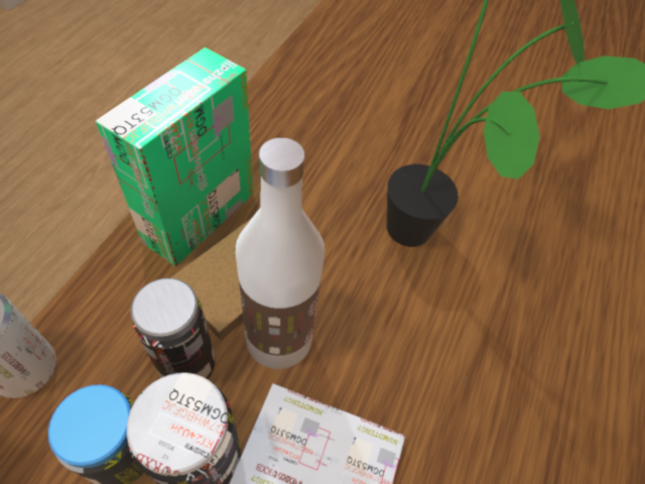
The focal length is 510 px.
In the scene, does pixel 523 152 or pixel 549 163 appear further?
pixel 549 163

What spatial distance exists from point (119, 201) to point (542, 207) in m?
1.488

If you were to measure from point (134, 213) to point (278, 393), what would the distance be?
262mm

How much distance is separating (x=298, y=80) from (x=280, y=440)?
57.8 centimetres

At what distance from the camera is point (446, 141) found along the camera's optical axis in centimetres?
55.7

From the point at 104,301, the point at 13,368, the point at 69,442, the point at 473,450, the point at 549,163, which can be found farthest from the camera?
the point at 549,163

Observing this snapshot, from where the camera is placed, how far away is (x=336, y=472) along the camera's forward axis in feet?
1.611

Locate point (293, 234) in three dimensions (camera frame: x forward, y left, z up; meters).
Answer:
(0.387, 0.022, 0.006)

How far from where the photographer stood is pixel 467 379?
574 millimetres

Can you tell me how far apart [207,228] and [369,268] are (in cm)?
21.2

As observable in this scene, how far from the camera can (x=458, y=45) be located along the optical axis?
93.4 cm

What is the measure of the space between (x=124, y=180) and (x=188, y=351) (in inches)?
7.78

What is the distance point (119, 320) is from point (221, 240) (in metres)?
0.148

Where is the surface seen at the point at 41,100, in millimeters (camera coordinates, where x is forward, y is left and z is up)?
(2043, 1134, 572)

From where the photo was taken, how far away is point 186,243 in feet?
2.028

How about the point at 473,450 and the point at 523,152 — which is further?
the point at 473,450

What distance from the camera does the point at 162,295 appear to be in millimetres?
445

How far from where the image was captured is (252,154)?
74.2 cm

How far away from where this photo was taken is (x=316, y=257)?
16.43 inches

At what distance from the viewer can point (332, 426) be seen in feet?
1.691

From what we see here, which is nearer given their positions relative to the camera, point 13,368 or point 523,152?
point 523,152

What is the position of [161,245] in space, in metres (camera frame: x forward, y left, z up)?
(0.602, 0.191, -0.004)

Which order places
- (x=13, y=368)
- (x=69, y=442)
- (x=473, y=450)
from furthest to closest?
1. (x=473, y=450)
2. (x=13, y=368)
3. (x=69, y=442)
